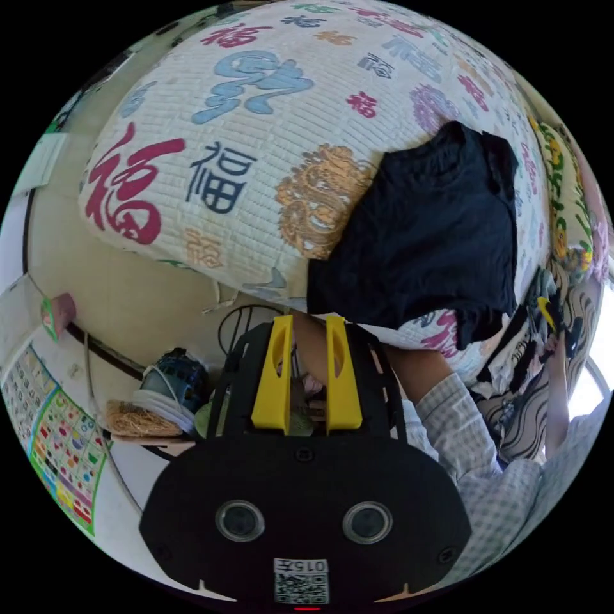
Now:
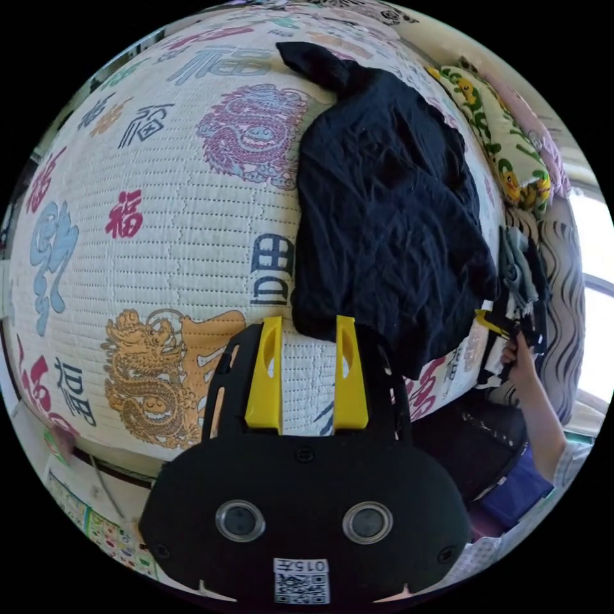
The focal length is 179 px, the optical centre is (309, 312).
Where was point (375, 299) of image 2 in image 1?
[462, 234]
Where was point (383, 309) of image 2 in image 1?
[464, 243]
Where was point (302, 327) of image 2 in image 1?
moved
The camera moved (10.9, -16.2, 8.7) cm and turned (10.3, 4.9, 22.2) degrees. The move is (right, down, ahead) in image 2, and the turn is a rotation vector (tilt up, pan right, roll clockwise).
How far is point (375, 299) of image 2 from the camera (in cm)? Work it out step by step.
Same point in image 1: (462, 234)
Lens distortion: too large to triangulate
Depth by eye ≈ 18.4 cm
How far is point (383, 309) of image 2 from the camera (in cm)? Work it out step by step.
Same point in image 1: (464, 243)
Lens distortion: too large to triangulate
Depth by eye ≈ 18.9 cm
